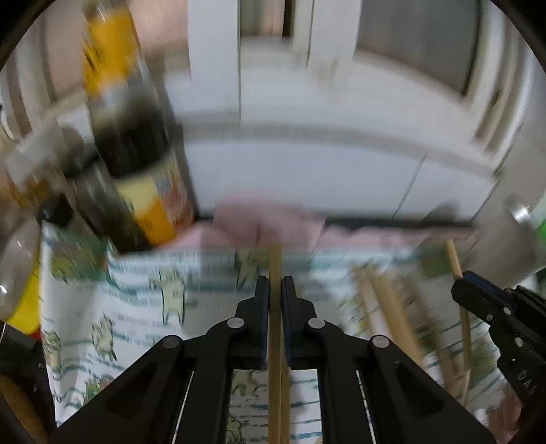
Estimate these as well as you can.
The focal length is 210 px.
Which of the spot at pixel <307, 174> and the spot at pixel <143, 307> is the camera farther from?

The spot at pixel <307, 174>

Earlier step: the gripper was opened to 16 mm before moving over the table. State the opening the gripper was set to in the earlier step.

The gripper was opened to 16 mm.

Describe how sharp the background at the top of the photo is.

Blurry and out of focus.

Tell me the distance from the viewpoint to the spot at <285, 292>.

10.1 cm

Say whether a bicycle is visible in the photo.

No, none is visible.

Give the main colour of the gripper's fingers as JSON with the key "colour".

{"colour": "black"}

